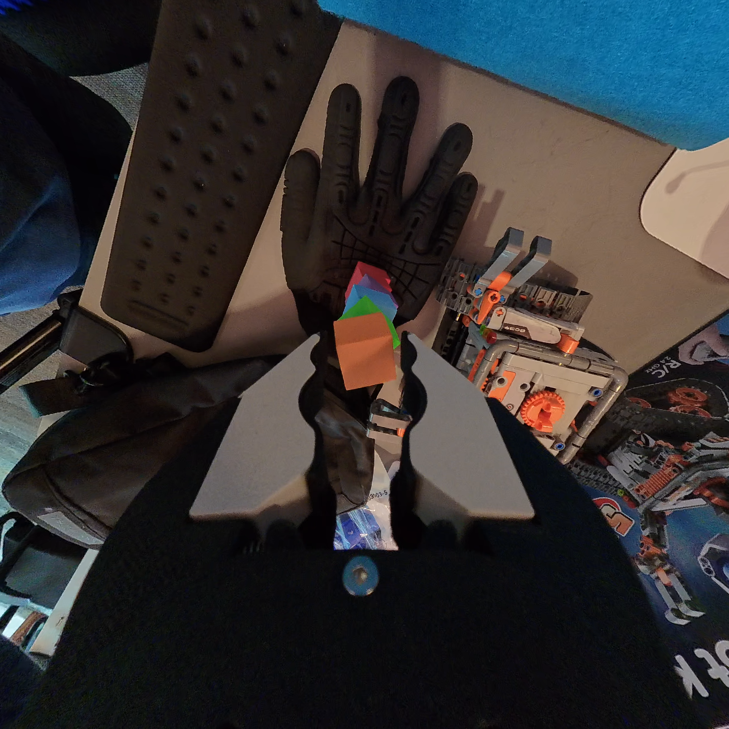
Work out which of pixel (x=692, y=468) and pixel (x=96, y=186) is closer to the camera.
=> Pixel (x=692, y=468)
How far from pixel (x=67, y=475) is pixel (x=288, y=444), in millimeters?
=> About 336 mm
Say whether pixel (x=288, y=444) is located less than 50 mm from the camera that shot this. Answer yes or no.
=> No
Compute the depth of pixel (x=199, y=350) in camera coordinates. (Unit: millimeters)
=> About 313 mm
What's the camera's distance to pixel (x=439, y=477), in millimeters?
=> About 69 mm
